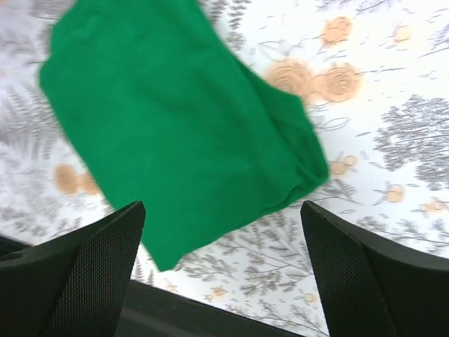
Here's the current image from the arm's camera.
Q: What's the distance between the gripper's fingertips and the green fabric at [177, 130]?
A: 11.7 cm
